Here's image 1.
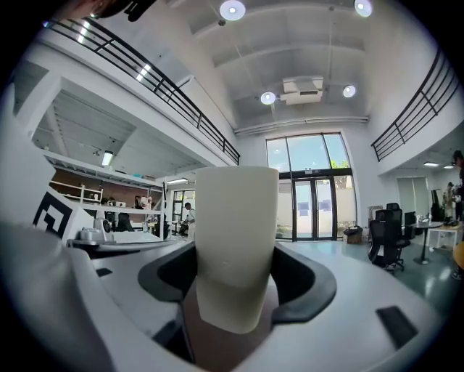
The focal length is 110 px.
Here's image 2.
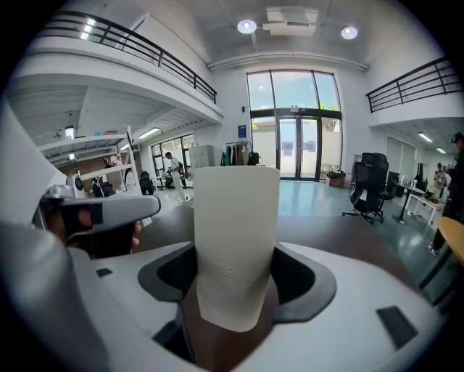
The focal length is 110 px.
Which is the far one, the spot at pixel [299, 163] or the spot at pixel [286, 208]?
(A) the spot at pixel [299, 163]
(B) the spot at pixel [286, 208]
(A)
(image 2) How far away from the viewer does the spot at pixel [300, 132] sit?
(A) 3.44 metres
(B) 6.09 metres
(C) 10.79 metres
(A)
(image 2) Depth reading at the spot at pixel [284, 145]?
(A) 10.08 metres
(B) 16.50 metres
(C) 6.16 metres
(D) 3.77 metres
(D)
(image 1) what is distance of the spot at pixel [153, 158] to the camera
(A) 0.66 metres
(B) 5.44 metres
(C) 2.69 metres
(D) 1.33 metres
(C)
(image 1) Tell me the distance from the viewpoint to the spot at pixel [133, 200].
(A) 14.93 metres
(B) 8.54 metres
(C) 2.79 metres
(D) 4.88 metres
(D)
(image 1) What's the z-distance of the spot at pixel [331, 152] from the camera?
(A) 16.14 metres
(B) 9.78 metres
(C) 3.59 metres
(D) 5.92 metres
(C)
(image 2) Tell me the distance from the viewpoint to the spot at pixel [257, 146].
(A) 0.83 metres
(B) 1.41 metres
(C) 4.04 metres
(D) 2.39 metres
(C)
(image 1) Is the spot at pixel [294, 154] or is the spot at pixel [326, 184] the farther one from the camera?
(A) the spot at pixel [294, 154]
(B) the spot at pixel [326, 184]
(A)
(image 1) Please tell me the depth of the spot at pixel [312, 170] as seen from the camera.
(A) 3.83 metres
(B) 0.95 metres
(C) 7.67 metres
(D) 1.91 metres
(A)
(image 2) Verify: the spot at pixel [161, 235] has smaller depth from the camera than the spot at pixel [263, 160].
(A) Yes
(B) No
(A)
